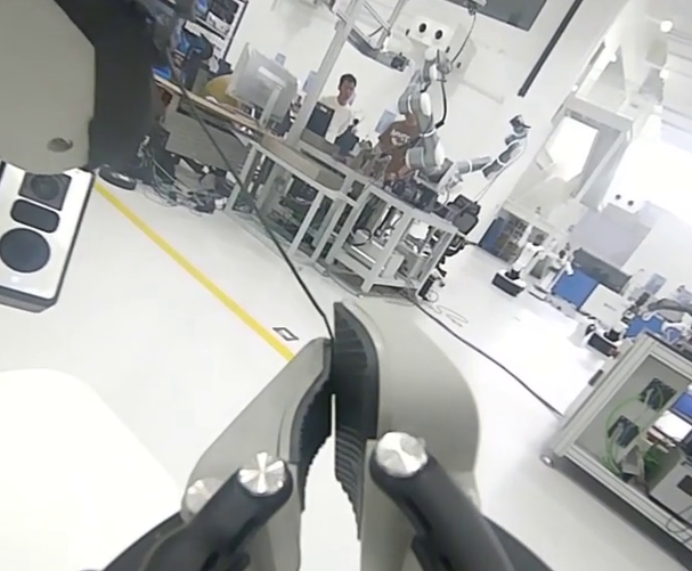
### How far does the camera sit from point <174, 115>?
Roughly 398.1 centimetres

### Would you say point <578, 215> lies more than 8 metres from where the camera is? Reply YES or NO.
NO

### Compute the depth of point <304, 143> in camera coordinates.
Roughly 462.1 centimetres

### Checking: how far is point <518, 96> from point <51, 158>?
Roughly 694.9 centimetres

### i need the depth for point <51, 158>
Roughly 13.4 centimetres

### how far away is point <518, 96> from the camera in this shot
Roughly 638.3 centimetres

